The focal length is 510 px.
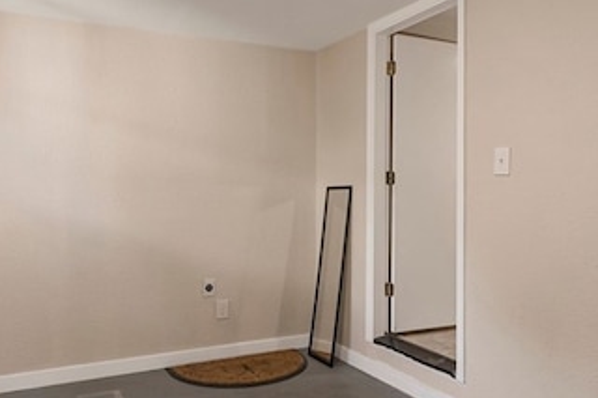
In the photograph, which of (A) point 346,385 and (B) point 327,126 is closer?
(A) point 346,385

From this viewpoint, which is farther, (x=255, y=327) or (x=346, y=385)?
(x=255, y=327)

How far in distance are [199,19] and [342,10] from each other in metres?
0.91

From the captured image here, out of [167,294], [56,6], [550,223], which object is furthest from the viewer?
[167,294]

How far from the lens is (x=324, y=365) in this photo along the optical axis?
3.63 m

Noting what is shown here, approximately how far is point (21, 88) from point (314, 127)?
2058 millimetres

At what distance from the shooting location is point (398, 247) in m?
3.54

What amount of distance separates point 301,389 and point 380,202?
1.29 m

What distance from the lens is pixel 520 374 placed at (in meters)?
2.40

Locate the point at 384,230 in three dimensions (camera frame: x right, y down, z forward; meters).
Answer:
(0.56, 0.21, 3.48)

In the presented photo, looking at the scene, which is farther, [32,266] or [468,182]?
[32,266]

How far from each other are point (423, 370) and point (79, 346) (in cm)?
214

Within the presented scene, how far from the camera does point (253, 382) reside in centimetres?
323

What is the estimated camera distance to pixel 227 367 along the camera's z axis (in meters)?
3.50

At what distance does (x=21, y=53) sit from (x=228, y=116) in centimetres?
138

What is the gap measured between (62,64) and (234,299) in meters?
1.97

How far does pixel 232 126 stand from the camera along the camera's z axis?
373 centimetres

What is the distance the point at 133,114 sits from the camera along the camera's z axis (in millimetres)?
3403

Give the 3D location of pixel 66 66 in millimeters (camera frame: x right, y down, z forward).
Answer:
(-1483, -845, 3203)

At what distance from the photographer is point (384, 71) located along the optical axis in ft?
11.3

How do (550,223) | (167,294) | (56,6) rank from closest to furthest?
(550,223)
(56,6)
(167,294)

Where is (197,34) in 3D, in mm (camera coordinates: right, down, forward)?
(-717, -1150, 3542)

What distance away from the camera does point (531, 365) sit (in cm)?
235
